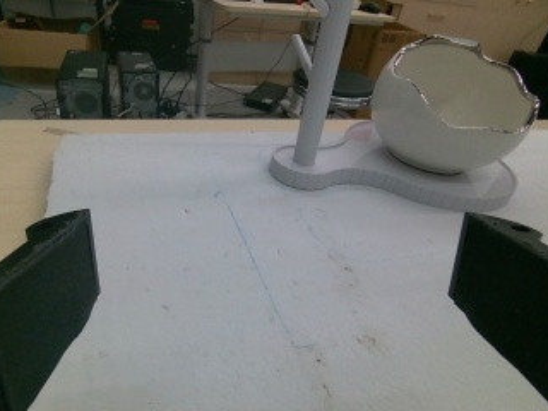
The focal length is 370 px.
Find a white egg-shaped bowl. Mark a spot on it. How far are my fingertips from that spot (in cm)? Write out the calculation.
Where the fingertips would meet: at (268, 230), depth: about 11.4 cm
White egg-shaped bowl: at (454, 103), depth: about 38.5 cm
Ahead = object depth - fingertip depth = 38.5 - 11.4 = 27.1 cm
Right of the fingertips: about 21.8 cm
Down from the fingertips: about -11.4 cm
Straight-line distance = sqrt(ahead^2 + right^2 + down^2) = sqrt(27.1^2 + 21.8^2 + (-11.4)^2) = 36.6 cm
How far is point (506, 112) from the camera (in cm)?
34.6
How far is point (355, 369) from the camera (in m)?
0.191
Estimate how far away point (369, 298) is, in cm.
23.3
